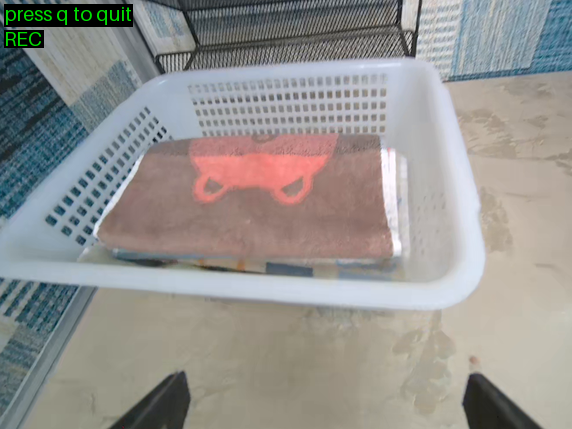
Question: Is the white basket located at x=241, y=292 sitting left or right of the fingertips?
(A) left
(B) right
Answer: (A)

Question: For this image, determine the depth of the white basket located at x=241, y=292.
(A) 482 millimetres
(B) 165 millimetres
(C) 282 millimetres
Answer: (B)

